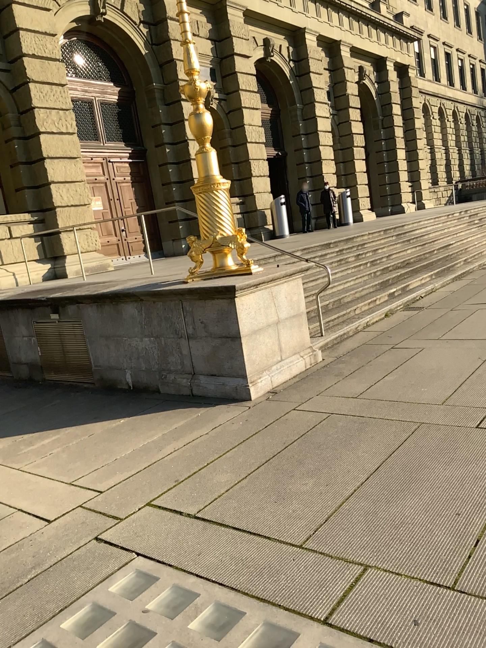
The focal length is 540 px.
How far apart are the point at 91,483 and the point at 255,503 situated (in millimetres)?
1284

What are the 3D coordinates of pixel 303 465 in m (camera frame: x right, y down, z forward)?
(0.40, 0.97, 3.52)

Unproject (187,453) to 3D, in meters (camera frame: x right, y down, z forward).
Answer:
(-0.41, 1.02, 4.05)

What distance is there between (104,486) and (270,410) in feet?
5.19

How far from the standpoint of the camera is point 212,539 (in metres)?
2.83

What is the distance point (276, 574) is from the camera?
2.46m

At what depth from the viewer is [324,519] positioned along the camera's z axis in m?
2.84

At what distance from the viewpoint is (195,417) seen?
15.7ft

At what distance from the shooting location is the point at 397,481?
122 inches

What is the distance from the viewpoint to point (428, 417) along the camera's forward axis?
399cm

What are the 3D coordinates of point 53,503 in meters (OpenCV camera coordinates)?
(-1.23, 1.22, 3.51)

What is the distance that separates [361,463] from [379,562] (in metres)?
1.02

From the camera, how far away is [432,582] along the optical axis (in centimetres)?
222

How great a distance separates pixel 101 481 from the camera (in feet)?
12.3

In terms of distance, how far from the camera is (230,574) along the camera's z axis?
2525 mm

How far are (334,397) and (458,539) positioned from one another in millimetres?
2274
